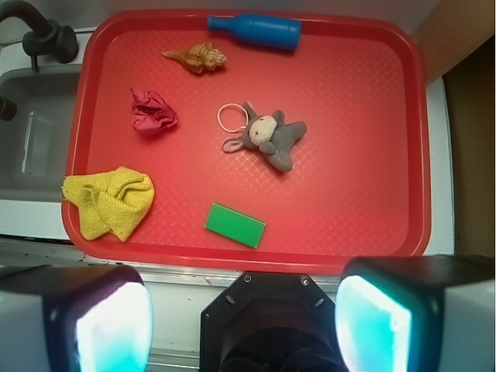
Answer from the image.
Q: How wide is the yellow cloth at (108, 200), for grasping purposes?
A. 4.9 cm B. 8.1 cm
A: B
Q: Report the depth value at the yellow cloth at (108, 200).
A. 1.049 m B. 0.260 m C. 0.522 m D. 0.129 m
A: B
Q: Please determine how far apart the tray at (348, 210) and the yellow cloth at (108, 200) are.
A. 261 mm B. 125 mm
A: A
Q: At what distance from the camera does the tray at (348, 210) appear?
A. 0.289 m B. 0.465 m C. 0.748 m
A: A
